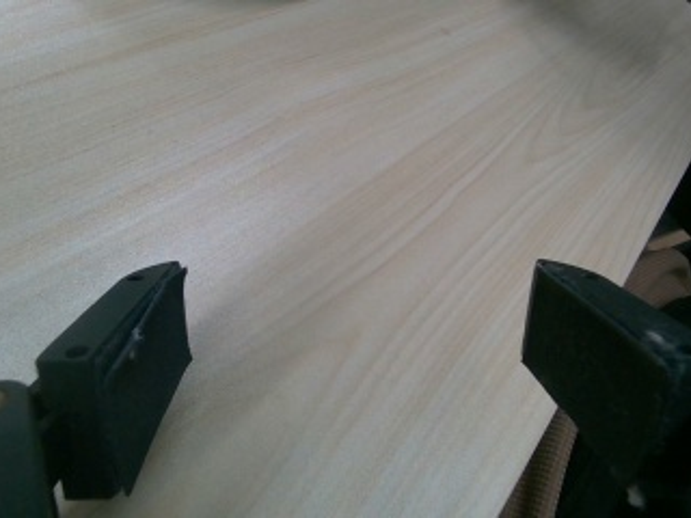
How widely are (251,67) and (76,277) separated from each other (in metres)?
0.10

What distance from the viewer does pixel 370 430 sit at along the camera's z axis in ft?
0.45

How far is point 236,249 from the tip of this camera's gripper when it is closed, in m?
0.05

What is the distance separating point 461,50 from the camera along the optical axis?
0.813 feet

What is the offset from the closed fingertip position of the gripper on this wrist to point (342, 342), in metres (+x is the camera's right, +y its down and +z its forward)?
(-0.003, 0.019, 0.032)

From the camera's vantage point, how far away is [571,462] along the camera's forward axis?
0.24 meters

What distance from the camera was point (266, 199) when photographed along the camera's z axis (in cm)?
15.4

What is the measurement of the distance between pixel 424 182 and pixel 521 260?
52mm

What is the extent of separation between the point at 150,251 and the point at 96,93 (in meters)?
0.06

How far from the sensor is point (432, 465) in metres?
0.14

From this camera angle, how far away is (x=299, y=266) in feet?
0.49

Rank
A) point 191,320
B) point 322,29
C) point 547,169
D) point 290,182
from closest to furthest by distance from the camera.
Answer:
1. point 191,320
2. point 290,182
3. point 322,29
4. point 547,169

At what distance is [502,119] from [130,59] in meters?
0.17

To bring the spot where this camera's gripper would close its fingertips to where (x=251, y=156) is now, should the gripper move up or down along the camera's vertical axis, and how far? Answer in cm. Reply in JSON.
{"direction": "up", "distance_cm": 4.2}

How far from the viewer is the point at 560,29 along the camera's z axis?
12.41 inches

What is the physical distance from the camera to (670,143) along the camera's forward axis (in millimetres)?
316

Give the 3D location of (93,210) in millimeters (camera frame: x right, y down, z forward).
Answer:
(-71, -14, 126)

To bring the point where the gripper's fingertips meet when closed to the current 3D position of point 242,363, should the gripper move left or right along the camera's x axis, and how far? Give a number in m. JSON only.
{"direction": "left", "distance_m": 0.030}

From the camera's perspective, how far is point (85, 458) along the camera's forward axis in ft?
0.20

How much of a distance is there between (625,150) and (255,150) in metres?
0.23

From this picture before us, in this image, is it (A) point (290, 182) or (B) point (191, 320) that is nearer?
(B) point (191, 320)

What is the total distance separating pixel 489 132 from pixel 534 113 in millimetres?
45

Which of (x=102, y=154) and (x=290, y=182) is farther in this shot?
(x=290, y=182)

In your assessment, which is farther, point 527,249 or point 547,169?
point 547,169

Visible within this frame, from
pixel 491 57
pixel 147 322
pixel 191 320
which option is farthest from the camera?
pixel 491 57

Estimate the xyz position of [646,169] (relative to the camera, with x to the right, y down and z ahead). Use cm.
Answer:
(17.4, -5.2, 28.5)

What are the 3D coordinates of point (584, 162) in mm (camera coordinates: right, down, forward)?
(125, -51, 255)
